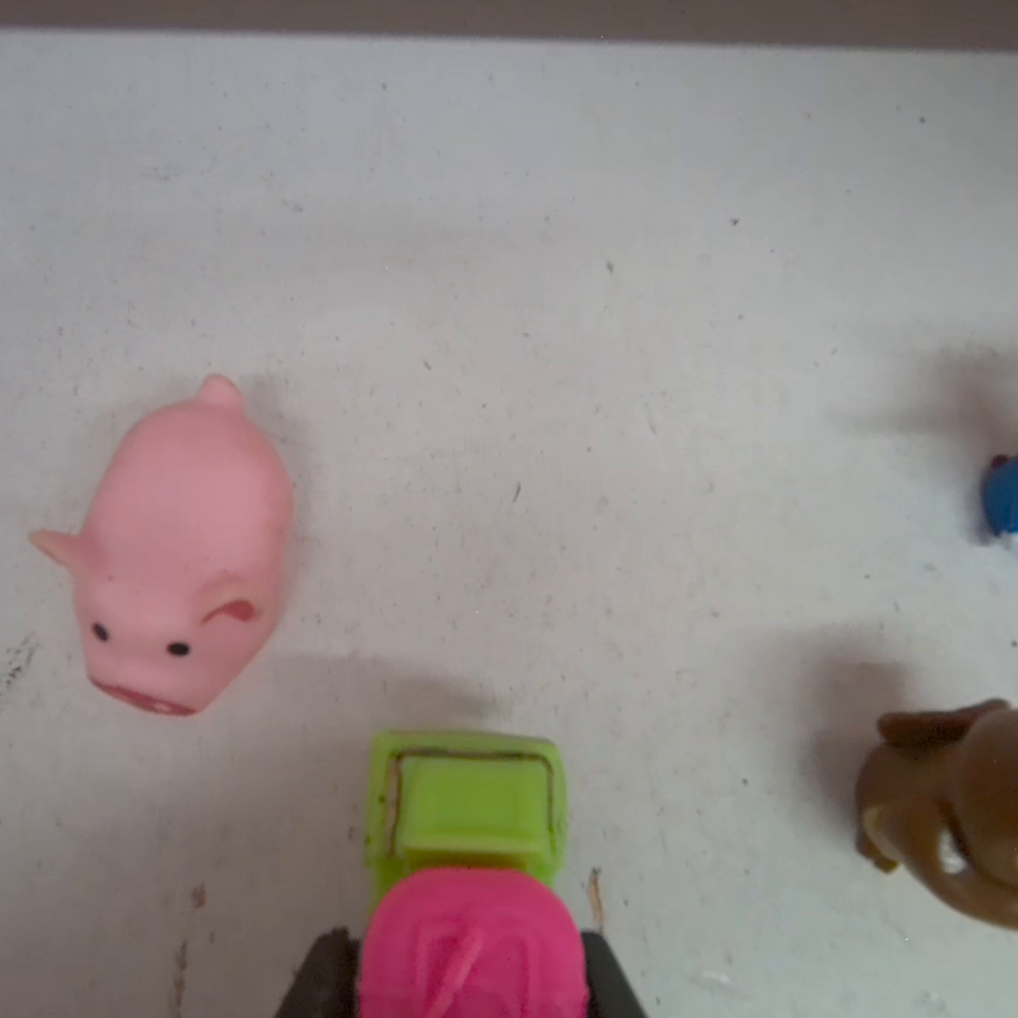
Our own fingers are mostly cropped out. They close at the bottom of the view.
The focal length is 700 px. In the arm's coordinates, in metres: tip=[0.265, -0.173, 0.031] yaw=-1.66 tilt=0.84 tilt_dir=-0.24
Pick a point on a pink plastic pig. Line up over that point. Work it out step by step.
Pink plastic pig: pixel (172, 557)
Where the gripper would land: (450, 976)
Error right in the picture ≈ -0.042 m
Error up in the picture ≈ 0.052 m
Picture right, in the arm's axes = (cos(yaw), sin(yaw)) = (cos(-1.66), sin(-1.66)) = (-0.089, -0.996)
Picture up, in the arm's axes = (-sin(yaw), cos(yaw)) = (0.996, -0.089)
Move = error right × picture right + error up × picture up = -0.042 × (-0.089, -0.996) + 0.052 × (0.996, -0.089) = (0.056, 0.037) m
New position = tip + move = (0.265, -0.173) + (0.056, 0.037) = (0.321, -0.136) m
Length of the move = √(0.056² + 0.037²) = 0.067 m
Lined up to begin with (within 0.02 m)? 0.067 ≥ 0.02, so no
